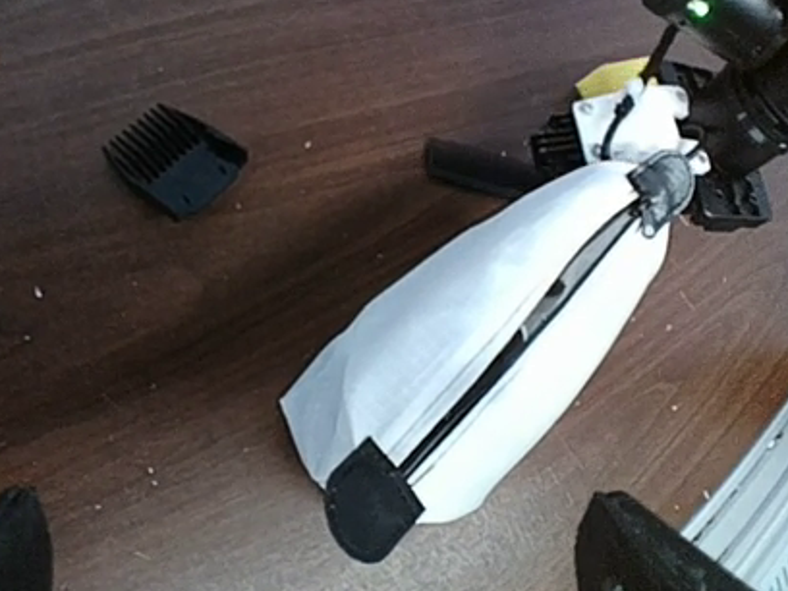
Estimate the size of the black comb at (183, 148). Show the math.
Actual span ≈ 5.0 cm
Edges: (139, 193), (208, 124)
Span in pixels = √((208 − 139)² + (193 − 124)²) = 98 px
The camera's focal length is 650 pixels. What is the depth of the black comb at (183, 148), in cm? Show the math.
Depth = focal length × actual span ÷ span in pixels = 650 × 5.0 ÷ 98 = 33.2 cm
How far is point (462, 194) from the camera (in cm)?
37.4
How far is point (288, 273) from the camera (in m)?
0.32
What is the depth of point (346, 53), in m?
0.39
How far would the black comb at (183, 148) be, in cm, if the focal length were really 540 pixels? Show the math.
Depth = focal length × actual span ÷ span in pixels = 540 × 5.0 ÷ 98 = 27.6 cm
